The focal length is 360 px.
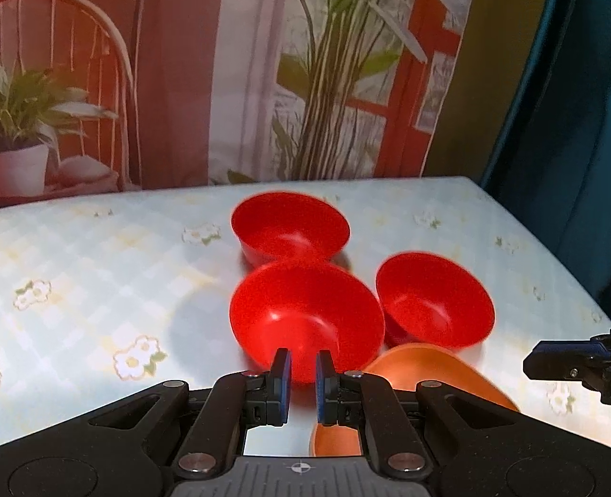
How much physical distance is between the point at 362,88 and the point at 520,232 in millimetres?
359

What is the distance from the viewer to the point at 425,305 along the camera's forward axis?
1.160 ft

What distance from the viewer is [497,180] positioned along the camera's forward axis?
741 mm

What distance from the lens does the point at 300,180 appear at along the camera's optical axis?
0.62 meters

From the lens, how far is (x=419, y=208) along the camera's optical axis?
53.0cm

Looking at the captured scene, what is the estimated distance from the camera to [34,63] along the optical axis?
1.125 feet

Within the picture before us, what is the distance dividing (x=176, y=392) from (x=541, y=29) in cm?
88.9

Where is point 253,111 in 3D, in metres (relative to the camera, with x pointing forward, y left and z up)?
(0.514, 0.078, 0.212)

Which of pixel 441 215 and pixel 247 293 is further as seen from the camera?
pixel 441 215

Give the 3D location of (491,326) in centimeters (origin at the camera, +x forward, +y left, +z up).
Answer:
(28.2, -16.6, -6.7)

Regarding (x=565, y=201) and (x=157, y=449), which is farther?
(x=565, y=201)

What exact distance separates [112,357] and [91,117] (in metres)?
0.37

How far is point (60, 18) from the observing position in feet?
1.05

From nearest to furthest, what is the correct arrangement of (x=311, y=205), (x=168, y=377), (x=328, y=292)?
(x=168, y=377)
(x=328, y=292)
(x=311, y=205)

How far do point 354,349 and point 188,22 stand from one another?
45.4 centimetres

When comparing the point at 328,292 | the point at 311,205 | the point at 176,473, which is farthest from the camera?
the point at 311,205

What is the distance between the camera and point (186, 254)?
37.0cm

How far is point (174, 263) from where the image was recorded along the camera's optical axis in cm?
35.7

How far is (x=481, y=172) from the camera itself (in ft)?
2.57

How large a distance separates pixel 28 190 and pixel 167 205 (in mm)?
281

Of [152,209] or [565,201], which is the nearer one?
[152,209]

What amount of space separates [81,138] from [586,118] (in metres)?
0.80

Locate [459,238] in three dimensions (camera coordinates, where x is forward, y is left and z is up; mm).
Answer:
(479, -221, 16)
